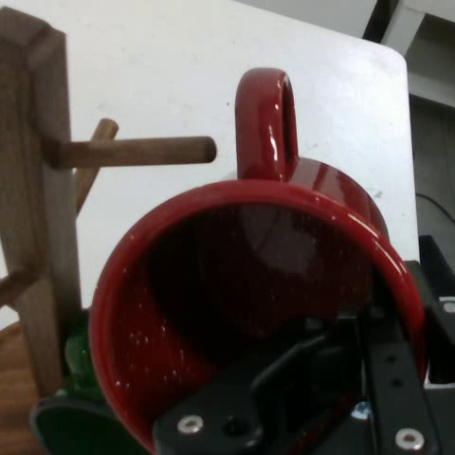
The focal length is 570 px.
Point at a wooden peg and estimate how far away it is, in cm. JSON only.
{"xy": [143, 151], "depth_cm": 19.4}
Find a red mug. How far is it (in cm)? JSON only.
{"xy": [257, 285], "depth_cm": 22.5}
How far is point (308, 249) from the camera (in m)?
0.217
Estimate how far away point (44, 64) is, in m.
0.171
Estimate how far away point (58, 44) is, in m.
0.174
